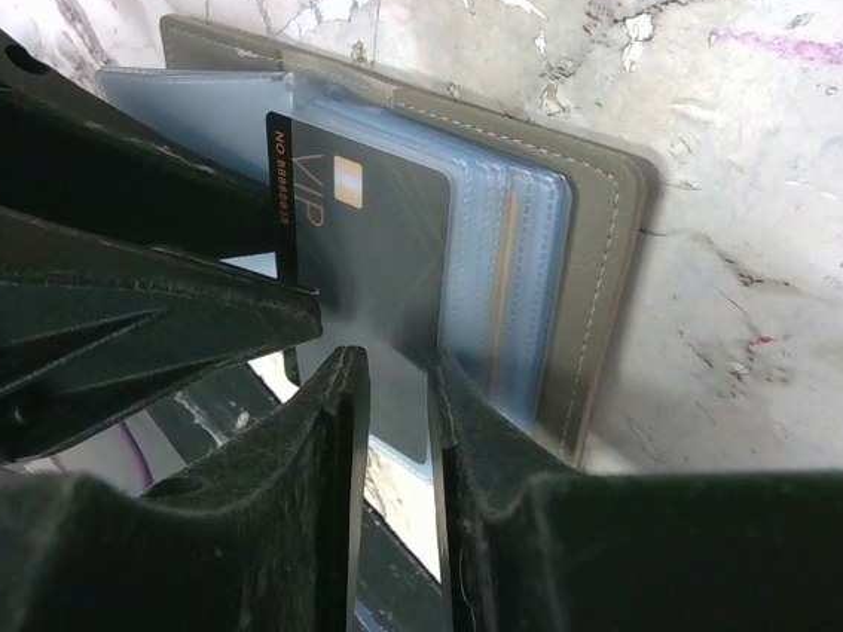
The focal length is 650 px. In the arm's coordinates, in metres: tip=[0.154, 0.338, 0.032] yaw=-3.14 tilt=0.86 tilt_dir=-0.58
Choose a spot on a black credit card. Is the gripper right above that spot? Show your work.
Black credit card: pixel (362, 201)
Where the gripper would land: (419, 348)
Error right in the image ≈ -0.014 m
Error up in the image ≈ 0.034 m
Image right, in the arm's axes = (cos(yaw), sin(yaw)) = (cos(-3.14), sin(-3.14)) = (-1.000, -0.002)
Image up, in the arm's axes = (-sin(yaw), cos(yaw)) = (0.002, -1.000)
Move = error right × image right + error up × image up = -0.014 × (-1.000, -0.002) + 0.034 × (0.002, -1.000) = (0.014, -0.034) m
Goal = tip + move = (0.154, 0.338) + (0.014, -0.034) = (0.168, 0.304) m
Distance to move = √(0.014² + (-0.034)²) = 0.037 m
Lined up (within 0.02 m)? 0.037 ≥ 0.02, so no
